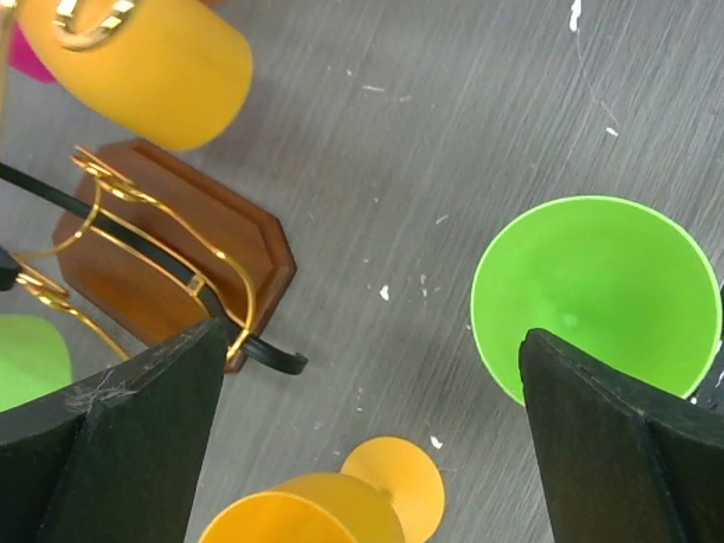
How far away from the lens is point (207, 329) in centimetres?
13.8

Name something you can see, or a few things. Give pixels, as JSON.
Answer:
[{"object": "lime-green plastic wine glass", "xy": [595, 300]}]

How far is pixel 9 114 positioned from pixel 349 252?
0.376m

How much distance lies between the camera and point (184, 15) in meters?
0.265

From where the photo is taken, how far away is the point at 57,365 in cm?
32.0

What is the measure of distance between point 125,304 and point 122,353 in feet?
0.131

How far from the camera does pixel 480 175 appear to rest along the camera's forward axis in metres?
0.373

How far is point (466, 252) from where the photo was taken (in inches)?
14.57

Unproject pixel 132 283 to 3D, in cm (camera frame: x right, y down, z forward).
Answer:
(-18.0, 1.0, 43.3)

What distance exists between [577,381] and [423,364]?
26.8 cm

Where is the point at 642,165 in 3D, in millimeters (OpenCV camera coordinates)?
(179, -68, 340)

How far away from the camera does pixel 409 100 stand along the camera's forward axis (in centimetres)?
39.6

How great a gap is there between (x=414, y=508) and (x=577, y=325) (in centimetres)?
16.5

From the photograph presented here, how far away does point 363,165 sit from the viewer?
0.402 m

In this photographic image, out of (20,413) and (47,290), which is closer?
(20,413)

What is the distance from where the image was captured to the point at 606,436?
92mm

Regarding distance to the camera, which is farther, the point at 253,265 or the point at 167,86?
the point at 253,265
